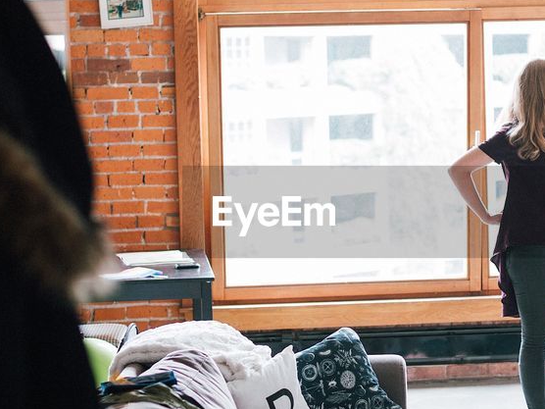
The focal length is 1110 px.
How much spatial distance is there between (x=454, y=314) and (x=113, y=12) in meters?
2.34

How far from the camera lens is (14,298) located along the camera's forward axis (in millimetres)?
948

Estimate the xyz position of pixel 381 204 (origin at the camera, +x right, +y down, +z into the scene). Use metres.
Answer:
(0.58, 0.00, 5.91)

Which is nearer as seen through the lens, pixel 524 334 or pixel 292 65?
pixel 524 334

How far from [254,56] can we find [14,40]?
4867 mm

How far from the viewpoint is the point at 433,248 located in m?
5.92

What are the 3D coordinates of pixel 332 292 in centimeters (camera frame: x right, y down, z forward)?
(32, 47, 593)

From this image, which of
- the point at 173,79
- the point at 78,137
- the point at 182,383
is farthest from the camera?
the point at 173,79

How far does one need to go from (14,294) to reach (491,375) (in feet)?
17.0

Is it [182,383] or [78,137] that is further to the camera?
[182,383]

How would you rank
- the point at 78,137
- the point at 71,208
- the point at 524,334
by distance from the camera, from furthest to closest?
the point at 524,334 > the point at 78,137 > the point at 71,208

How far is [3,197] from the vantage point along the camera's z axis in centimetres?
82

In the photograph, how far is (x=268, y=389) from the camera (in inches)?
134

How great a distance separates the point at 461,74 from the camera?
19.2ft

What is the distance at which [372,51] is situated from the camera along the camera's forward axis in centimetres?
584

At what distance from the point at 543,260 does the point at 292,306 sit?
1.97 meters

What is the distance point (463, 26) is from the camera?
5.82 metres

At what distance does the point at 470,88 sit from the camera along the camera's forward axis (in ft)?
19.1

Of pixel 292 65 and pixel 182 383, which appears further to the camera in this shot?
pixel 292 65

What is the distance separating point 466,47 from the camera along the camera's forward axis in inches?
229

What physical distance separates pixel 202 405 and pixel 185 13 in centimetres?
328

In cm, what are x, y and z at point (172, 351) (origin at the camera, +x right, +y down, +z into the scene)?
(-29, 43, 329)

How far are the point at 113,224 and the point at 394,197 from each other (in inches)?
57.9
